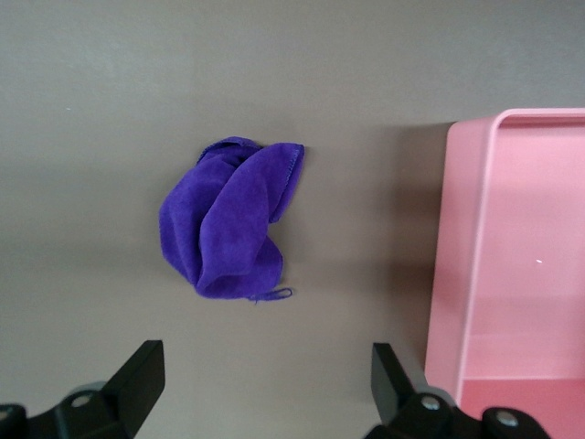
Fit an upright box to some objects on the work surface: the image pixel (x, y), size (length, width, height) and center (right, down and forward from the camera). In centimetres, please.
purple cloth: [213, 225], [16.5, 11.9, 8.4], [-6.2, 0.7, 33.3] cm

